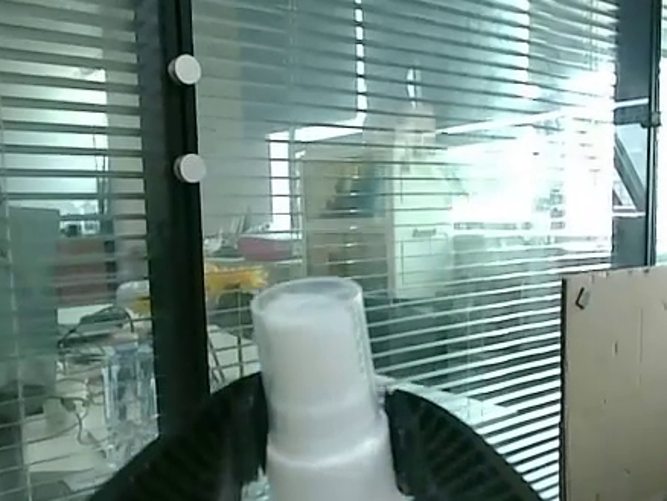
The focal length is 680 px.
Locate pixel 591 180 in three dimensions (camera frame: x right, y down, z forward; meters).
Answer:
(0.442, -0.120, 1.175)

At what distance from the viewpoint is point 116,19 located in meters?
0.715

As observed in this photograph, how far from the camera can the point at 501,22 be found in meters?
1.035

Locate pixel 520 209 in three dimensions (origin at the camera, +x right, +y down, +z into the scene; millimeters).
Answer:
(292, -64, 1074)

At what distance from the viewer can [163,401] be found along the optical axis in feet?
2.476

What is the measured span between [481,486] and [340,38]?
82.8cm

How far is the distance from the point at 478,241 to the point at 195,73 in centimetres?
49.4

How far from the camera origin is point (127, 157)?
72.6cm

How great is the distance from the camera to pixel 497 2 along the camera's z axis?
3.369 ft

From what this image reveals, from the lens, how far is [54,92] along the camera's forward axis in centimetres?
68.3

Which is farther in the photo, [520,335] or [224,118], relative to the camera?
[520,335]

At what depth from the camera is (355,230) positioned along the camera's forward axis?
0.892 meters

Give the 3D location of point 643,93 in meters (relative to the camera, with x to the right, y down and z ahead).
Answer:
(0.560, -0.283, 1.250)

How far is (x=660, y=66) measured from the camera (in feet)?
4.200

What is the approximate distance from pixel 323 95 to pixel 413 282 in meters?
0.285

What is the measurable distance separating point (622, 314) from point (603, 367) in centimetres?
8.3

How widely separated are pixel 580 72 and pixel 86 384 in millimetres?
904

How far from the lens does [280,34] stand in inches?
32.35

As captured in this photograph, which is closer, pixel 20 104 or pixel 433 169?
pixel 20 104

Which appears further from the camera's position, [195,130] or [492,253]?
[492,253]

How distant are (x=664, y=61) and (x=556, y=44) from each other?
0.319 meters
